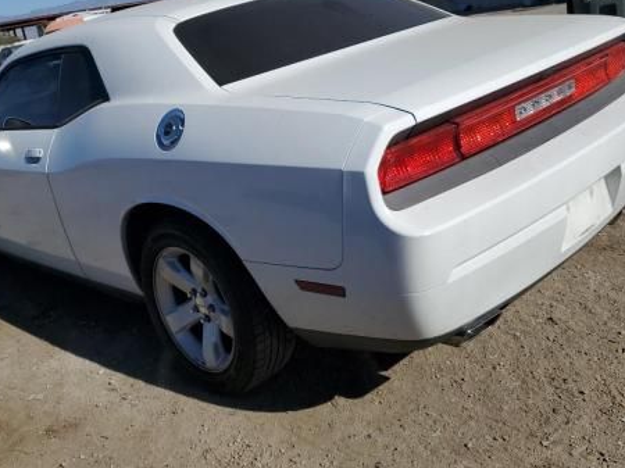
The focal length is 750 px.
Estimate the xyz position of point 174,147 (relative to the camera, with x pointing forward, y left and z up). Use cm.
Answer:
(281, 52, 32)

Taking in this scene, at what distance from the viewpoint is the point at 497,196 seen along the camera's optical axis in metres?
2.36

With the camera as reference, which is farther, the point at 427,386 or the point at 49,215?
the point at 49,215

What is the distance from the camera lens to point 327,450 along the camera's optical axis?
2736mm

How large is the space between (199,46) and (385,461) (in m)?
1.79

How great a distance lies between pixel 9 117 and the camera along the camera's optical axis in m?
4.04

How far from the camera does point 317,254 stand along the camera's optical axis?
242 cm

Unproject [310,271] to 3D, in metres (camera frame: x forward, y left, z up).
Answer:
(2.47, 0.01, -0.12)

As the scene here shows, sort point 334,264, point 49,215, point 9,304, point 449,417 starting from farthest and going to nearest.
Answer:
point 9,304 > point 49,215 > point 449,417 > point 334,264

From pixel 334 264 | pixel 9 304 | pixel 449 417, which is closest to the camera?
pixel 334 264

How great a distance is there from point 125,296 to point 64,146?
2.47 ft

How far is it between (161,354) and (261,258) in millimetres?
1281

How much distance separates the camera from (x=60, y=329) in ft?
13.5

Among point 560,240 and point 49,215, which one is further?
point 49,215

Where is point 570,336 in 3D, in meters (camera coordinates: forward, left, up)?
(3.21, -1.07, -0.43)

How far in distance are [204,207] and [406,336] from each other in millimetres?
860

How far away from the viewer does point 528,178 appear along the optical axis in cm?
246

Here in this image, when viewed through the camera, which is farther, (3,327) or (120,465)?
(3,327)

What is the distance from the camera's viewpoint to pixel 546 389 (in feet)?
9.46

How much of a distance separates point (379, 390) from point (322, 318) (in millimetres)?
649

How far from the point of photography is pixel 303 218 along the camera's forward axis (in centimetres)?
240

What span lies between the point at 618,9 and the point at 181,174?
518cm

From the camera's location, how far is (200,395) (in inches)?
128
